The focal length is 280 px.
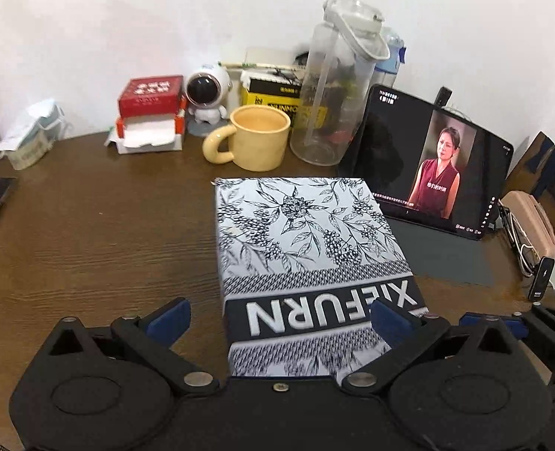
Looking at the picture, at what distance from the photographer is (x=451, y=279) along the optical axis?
1.092ft

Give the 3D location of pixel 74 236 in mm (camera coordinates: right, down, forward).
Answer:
(-262, 12, 290)

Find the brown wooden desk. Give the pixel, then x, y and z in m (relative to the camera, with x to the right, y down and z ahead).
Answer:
[105, 238], at (-0.212, 0.016, 0.298)

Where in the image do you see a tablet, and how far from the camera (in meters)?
(429,164), 0.369 meters

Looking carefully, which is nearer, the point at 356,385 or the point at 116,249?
the point at 356,385

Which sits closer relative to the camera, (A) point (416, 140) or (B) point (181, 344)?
(B) point (181, 344)

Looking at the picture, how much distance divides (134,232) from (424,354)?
0.33m

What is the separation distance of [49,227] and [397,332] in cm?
41.2

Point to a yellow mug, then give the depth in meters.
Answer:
(255, 137), 0.385 meters

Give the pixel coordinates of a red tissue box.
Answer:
(150, 112)

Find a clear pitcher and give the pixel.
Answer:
(332, 97)

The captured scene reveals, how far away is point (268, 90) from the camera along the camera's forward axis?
43.5 cm

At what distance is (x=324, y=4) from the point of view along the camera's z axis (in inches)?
14.81

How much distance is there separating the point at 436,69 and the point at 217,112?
506 mm

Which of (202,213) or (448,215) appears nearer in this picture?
(202,213)

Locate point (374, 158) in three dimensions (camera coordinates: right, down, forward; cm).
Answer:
(14.0, -9.8, 38.0)

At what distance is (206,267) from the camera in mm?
297

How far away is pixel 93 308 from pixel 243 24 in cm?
48.2

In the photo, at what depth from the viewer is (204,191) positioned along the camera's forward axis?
1.219 feet

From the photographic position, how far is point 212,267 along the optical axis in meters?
0.30

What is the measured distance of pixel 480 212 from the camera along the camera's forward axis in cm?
38.4

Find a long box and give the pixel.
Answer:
(303, 246)

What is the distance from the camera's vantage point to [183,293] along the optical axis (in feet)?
0.89
